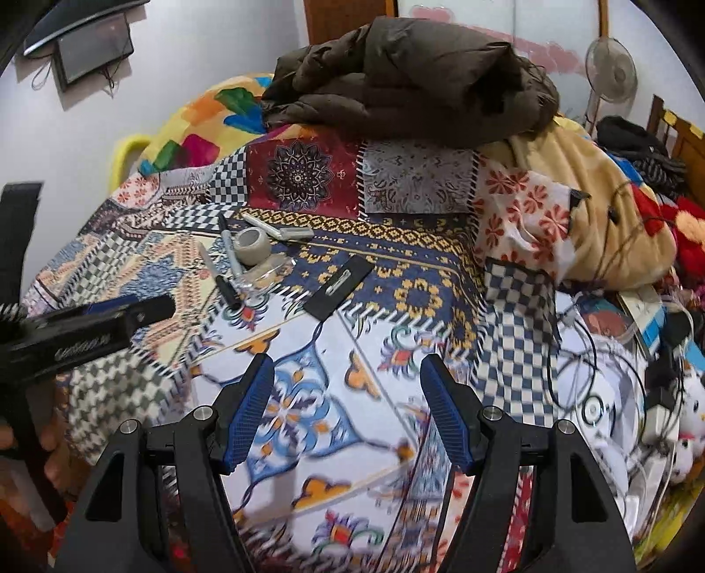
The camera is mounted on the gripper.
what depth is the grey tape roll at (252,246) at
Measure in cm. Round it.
I'd estimate 26 cm.
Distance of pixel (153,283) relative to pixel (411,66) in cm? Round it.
approx 38 cm
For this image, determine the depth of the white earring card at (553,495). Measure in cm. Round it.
There isn't a white earring card in this view.
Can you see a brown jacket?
yes
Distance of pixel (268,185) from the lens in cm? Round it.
Looks like 40 cm.
